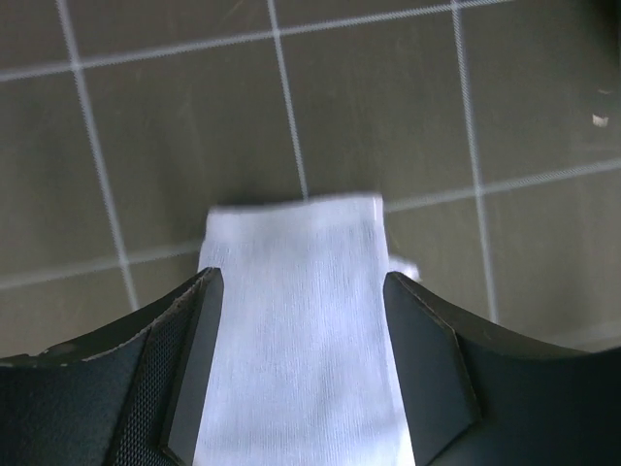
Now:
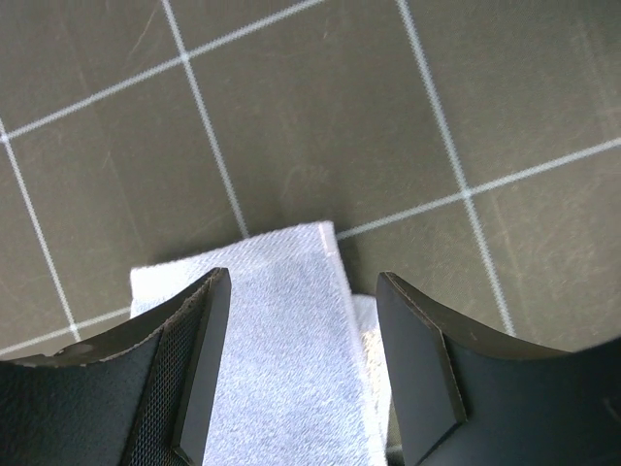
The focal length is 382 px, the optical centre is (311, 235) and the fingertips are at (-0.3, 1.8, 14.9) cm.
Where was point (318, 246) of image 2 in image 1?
[368, 216]
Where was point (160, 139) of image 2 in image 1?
[241, 100]
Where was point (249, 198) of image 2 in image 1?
[314, 167]
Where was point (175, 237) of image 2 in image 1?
[242, 186]
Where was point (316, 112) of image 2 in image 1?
[381, 106]
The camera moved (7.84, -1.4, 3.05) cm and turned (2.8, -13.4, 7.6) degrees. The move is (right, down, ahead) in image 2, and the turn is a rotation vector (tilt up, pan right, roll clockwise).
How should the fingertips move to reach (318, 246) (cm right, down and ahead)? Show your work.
In image 1: (368, 216)
Lens distortion: small
Corrected for the turn = (368, 216) rotated by (-2.8, 13.4, -7.6) degrees = (462, 220)
Disparity in x = 462 - 318 = 144 px
Pixels from centre = 462 - 311 = 151 px
Depth = (focal length * move right - pixels from centre * move ahead) / disparity = (382 * 7.84 - 151 * 3.05) / 144 = (2994.88 - 460.55) / 144 = 2534.33 / 144 = 17.6 cm
Right of the camera = (x - centre x) * depth / focal length = (318 - 311) * 17.6 / 382 = 0.3 cm
Down from the camera = (y - centre y) * depth / focal length = (246 - 235) * 17.6 / 382 = 0.5 cm
Offset = (right, down, depth) - fingertips = (0.3, 0.5, 17.6) - (-0.3, 1.8, 14.9) = (0.6, -1.3, 2.7) cm
Between the fingers? no
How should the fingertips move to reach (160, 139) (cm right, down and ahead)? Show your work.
In image 1: (241, 100)
Lens distortion: small
Corrected for the turn = (241, 100) rotated by (-2.8, 13.4, -7.6) degrees = (316, 127)
Disparity in x = 316 - 160 = 156 px
Pixels from centre = 316 - 311 = 5 px
Depth = (focal length * move right - pixels from centre * move ahead) / disparity = (382 * 7.84 - 5 * 3.05) / 156 = (2994.88 - 15.25) / 156 = 2979.63 / 156 = 19.1 cm
Right of the camera = (x - centre x) * depth / focal length = (160 - 311) * 19.1 / 382 = -7.6 cm
Down from the camera = (y - centre y) * depth / focal length = (139 - 235) * 19.1 / 382 = -4.8 cm
Offset = (right, down, depth) - fingertips = (-7.6, -4.8, 19.1) - (-0.3, 1.8, 14.9) = (-7.3, -6.6, 4.2) cm
Between the fingers? no
